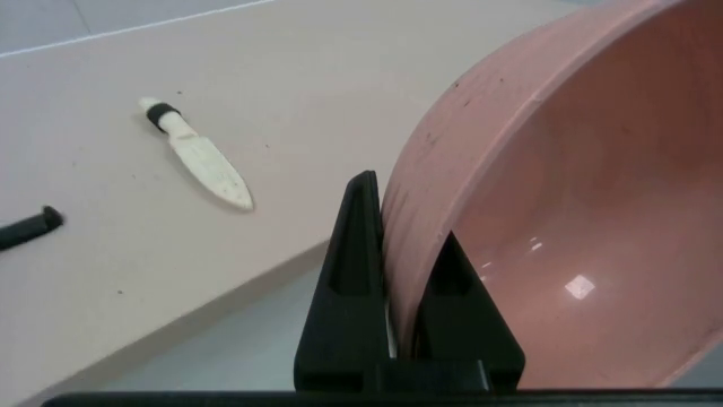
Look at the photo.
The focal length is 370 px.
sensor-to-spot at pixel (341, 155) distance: 12 inches
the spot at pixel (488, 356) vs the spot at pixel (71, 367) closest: the spot at pixel (488, 356)
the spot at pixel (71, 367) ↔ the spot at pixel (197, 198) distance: 5 inches
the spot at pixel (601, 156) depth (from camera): 6 inches
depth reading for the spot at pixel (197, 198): 11 inches
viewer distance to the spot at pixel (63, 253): 9 inches
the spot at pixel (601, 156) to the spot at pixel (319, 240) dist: 6 inches
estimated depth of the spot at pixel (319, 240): 9 inches
